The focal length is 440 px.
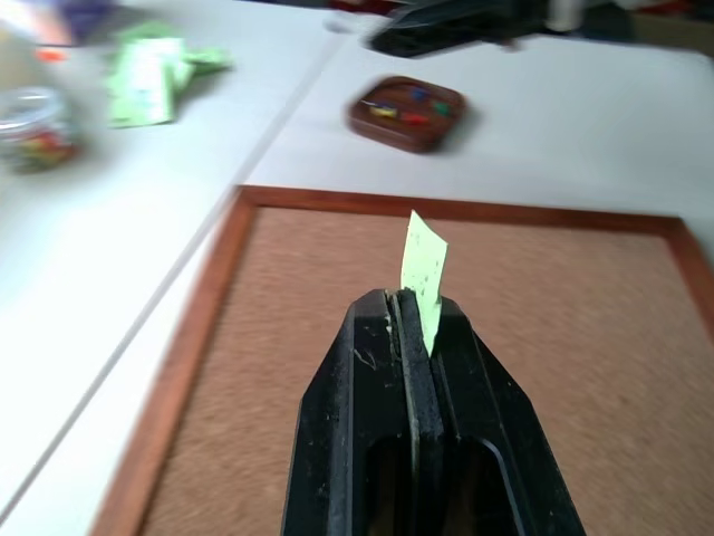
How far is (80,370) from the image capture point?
0.211 metres

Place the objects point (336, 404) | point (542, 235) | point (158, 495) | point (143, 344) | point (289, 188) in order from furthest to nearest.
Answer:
point (289, 188) > point (542, 235) > point (143, 344) > point (158, 495) > point (336, 404)

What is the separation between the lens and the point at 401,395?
6.3cm

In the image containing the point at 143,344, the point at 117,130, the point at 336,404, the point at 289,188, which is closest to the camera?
the point at 336,404

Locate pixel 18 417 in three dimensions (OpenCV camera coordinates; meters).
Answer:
(-0.154, 0.067, 0.197)

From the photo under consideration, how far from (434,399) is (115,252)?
9.93 inches

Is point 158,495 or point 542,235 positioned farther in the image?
point 542,235

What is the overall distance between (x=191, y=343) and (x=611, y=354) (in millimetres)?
208

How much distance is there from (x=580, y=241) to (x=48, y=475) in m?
0.294

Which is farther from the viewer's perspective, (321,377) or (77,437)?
(77,437)

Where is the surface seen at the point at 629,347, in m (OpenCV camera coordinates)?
(0.136, 0.039, 0.217)

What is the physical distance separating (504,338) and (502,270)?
45mm

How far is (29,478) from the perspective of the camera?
0.592 feet

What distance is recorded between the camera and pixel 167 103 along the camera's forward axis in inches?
14.40

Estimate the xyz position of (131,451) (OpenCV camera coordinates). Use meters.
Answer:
(-0.097, 0.078, 0.186)

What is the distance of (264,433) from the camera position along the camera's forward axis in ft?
0.625

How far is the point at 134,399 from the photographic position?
0.664 ft

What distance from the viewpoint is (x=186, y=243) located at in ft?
0.865

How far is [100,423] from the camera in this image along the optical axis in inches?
7.66

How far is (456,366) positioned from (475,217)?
216 millimetres

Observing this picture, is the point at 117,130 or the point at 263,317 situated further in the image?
the point at 117,130

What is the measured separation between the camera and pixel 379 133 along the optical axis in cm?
32.5
